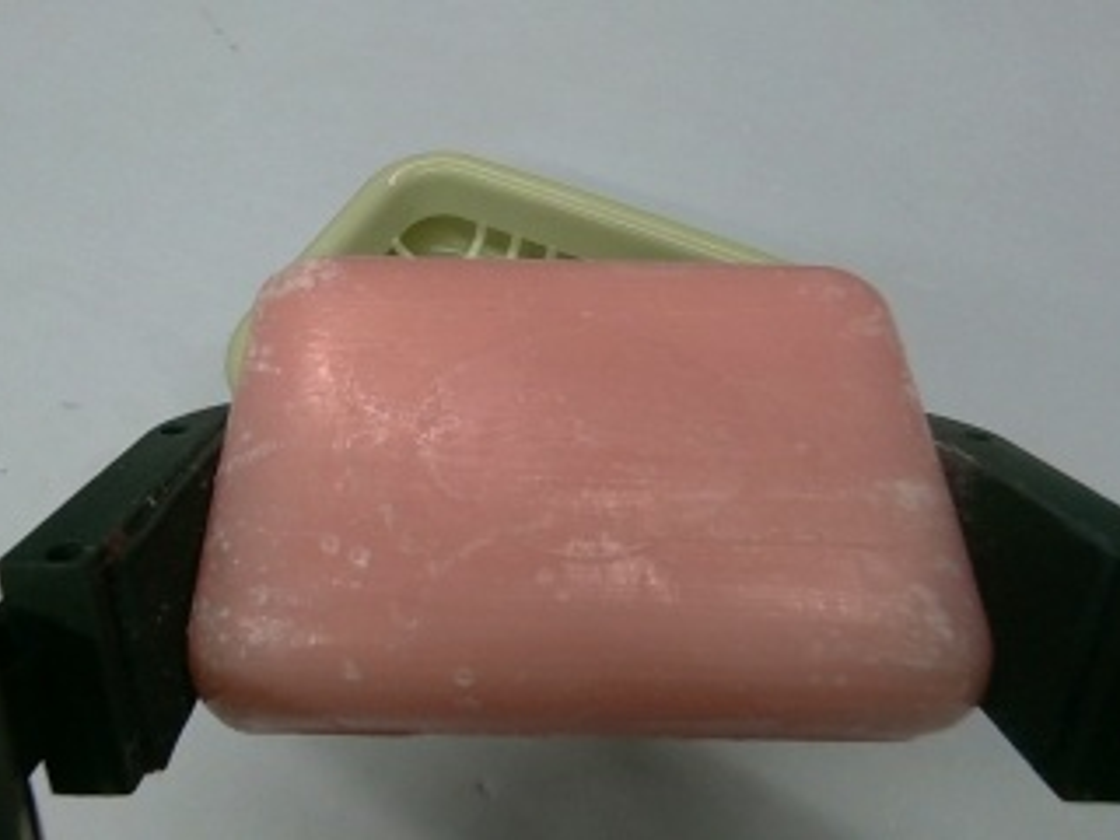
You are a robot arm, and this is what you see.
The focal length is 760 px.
Q: To pick up the pink soap at (x=586, y=523), how wide is it across in cm? Return JSON.
A: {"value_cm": 5.0}
Q: For this image, determine the depth of the pink soap at (x=586, y=523). Report lengths in cm. Return JSON.
A: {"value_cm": 7.2}
Q: Give me the longest visible dimension of the pink soap at (x=586, y=523). Report lengths in cm. Return JSON.
A: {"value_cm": 7.3}
